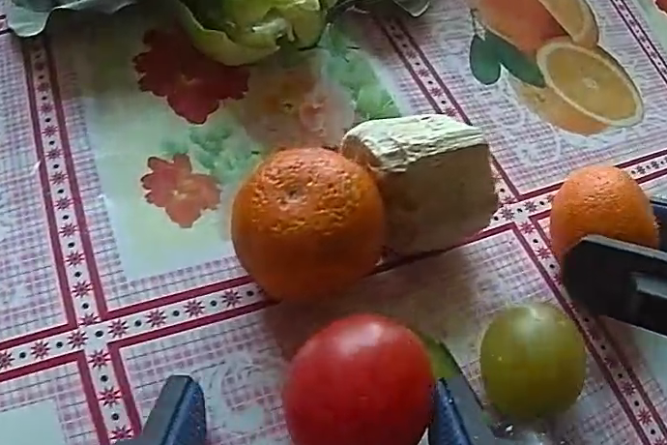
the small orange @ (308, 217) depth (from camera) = 12.6 cm
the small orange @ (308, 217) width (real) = 3.4 cm
